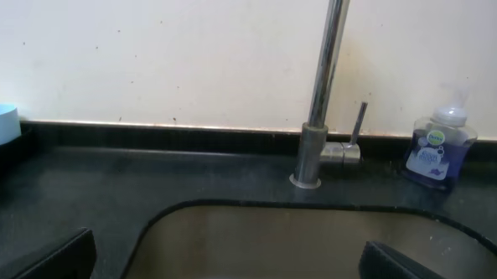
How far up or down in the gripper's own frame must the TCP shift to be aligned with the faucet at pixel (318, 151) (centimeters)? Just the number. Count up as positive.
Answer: -10.9
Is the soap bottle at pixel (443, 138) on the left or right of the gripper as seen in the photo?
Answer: right
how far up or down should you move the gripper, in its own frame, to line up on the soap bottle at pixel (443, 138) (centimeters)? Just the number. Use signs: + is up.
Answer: -10.0
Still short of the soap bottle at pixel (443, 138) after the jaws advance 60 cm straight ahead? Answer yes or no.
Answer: No.
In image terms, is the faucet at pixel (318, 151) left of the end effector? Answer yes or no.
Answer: No.
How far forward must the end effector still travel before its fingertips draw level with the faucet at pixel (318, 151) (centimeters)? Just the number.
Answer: 27.5
